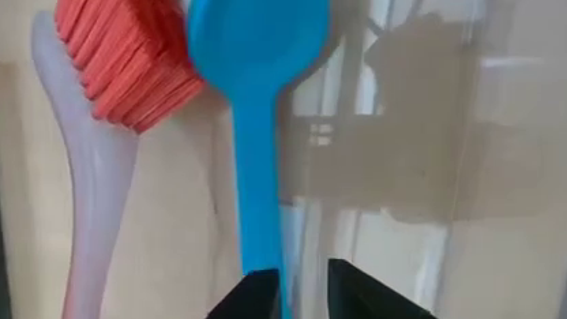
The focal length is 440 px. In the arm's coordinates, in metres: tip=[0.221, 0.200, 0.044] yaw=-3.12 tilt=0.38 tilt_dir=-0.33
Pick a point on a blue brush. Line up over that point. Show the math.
Blue brush: at (256, 71)
Where the gripper would land: (334, 225)
Error right in the image: about -0.021 m
Error up in the image: about 0.050 m
Image right, in the arm's axes = (cos(yaw), sin(yaw)) = (cos(-3.12), sin(-3.12)) = (-1.000, -0.022)
Image up, in the arm's axes = (-sin(yaw), cos(yaw)) = (0.022, -1.000)
Move = error right * image right + error up * image up = -0.021 * (-1.000, -0.022) + 0.050 * (0.022, -1.000) = (0.022, -0.050) m
New position = tip + move = (0.221, 0.200) + (0.022, -0.050) = (0.243, 0.150) m
Length of the move = sqrt(0.022^2 + (-0.050)^2) = 0.055 m
Already lined up (within 0.02 m)? 0.055 >= 0.02, so no
